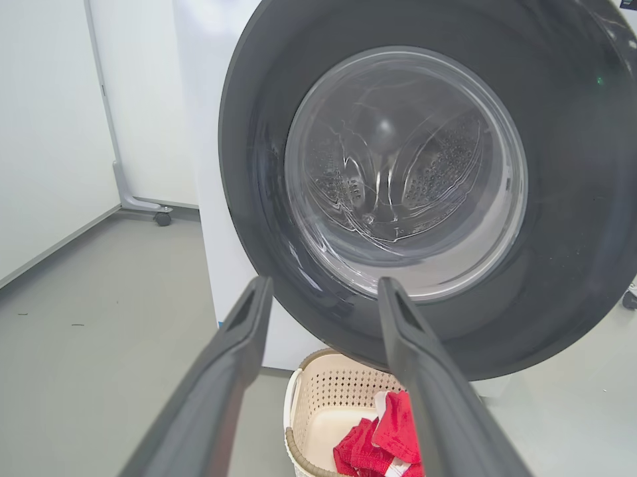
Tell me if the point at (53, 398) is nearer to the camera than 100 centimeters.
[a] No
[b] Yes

[b]

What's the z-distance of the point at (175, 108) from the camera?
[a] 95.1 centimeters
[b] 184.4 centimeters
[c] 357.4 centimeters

[a]

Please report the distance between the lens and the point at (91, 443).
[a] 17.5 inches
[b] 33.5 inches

[a]

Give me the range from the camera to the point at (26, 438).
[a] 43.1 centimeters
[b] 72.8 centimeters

[a]

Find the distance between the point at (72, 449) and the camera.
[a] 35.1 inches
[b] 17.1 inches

[b]

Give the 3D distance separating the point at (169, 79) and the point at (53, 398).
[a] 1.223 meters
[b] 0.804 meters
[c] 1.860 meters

[b]

